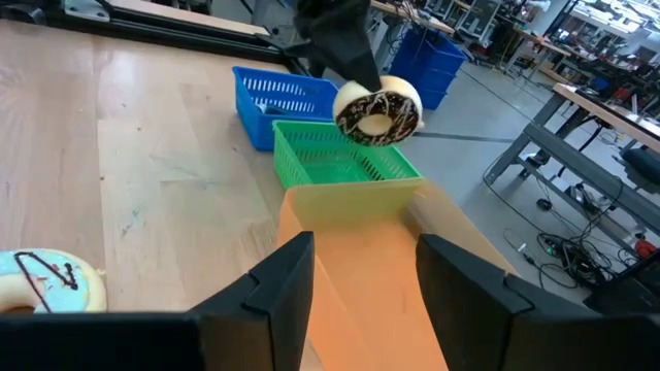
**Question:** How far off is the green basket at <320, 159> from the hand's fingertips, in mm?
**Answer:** 323 millimeters.

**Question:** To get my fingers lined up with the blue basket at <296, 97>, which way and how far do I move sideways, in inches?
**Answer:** Around 2.5 inches left.

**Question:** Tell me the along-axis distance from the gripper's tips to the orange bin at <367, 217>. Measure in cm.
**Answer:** It's 23.6 centimeters.

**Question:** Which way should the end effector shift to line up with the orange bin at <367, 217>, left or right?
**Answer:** right

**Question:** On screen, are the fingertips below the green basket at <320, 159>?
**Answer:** Yes.

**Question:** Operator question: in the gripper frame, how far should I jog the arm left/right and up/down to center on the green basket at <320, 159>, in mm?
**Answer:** Move 26 millimeters left and 61 millimeters down.

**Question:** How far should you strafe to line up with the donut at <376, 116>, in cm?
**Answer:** I'd say 3.1 centimeters right.

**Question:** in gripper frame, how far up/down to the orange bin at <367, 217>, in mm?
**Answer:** The gripper should go 105 millimeters down.

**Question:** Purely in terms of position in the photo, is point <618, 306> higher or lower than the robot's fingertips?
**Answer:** In the photo, point <618, 306> appears lower than the robot's fingertips.

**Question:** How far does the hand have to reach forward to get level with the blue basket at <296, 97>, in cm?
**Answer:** The blue basket at <296, 97> is 40.7 centimeters ahead.

